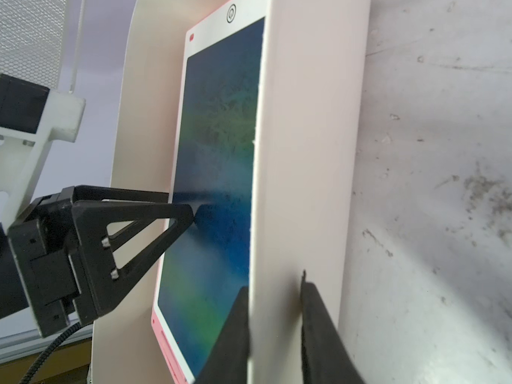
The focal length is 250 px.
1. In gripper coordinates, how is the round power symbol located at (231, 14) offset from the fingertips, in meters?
Shift 0.033m to the left, 0.092m up and 0.145m forward.
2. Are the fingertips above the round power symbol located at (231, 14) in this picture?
No.
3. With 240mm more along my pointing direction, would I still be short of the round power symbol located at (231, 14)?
no
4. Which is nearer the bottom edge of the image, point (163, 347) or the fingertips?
Point (163, 347) is nearer the bottom of the image than the fingertips.
